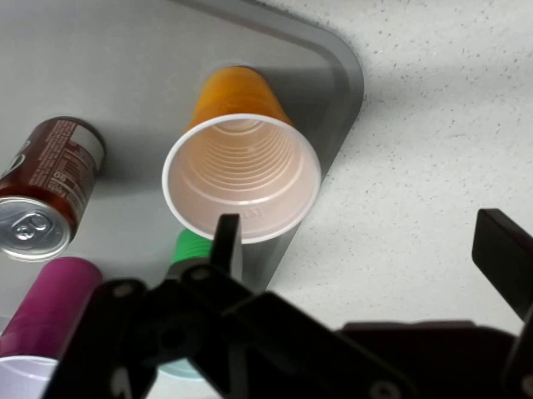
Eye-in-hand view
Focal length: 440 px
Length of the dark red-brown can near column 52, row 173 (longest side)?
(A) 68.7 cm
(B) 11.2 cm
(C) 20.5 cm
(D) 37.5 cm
(B) 11.2 cm
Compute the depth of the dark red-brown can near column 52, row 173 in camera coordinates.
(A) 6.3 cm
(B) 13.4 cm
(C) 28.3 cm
(C) 28.3 cm
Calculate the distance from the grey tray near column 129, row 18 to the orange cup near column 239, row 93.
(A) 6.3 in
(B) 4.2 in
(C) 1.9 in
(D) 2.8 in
(B) 4.2 in
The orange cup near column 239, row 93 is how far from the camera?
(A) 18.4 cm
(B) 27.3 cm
(B) 27.3 cm
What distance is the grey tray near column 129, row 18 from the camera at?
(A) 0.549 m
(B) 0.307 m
(B) 0.307 m
